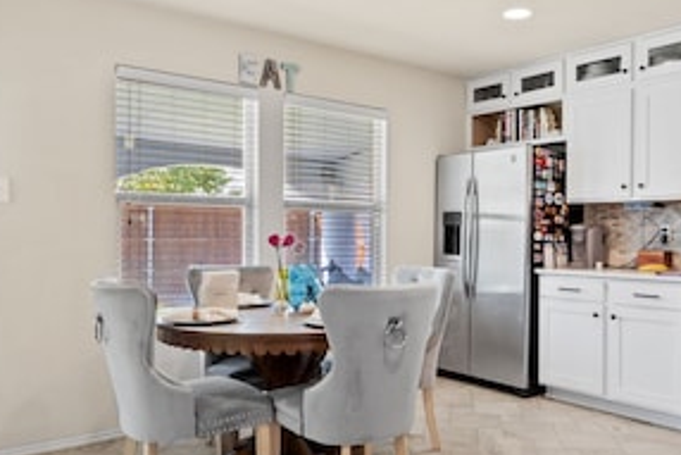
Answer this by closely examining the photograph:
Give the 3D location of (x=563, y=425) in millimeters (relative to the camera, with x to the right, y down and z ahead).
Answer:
(1329, 1173, 3753)

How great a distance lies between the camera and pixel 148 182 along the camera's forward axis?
379 cm

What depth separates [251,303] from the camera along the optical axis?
323 cm

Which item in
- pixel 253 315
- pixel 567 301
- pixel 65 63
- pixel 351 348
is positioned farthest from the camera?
pixel 567 301

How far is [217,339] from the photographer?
2379mm

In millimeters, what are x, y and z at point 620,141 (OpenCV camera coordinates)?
(1832, -556, 4120)

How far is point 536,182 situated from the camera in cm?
436

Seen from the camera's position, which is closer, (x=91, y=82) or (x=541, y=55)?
(x=91, y=82)

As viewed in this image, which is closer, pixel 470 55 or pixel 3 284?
pixel 3 284

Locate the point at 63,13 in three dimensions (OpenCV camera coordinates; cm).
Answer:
(-143, -111, 350)

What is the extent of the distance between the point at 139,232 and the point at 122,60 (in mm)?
951

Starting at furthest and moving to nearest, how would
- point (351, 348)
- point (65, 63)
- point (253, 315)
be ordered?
1. point (65, 63)
2. point (253, 315)
3. point (351, 348)

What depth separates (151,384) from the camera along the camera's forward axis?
2392 millimetres

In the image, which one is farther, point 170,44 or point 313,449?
point 170,44

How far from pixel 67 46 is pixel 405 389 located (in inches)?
99.6

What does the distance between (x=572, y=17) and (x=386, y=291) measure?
2446 mm

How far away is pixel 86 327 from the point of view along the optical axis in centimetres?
357

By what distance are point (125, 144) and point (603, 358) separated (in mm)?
3119

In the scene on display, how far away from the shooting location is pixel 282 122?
425 centimetres

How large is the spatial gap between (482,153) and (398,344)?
2648mm

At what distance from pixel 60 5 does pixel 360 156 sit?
2107 millimetres

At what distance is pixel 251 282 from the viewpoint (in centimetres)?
369

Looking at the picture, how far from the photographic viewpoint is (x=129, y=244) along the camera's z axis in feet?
12.3
